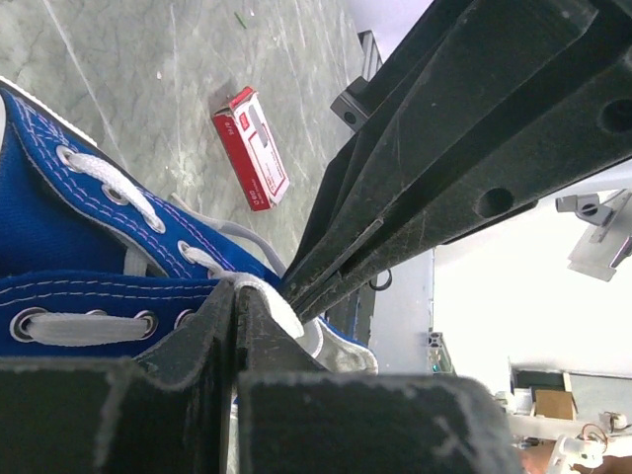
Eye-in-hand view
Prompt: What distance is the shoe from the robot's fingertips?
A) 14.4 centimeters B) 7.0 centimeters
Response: B

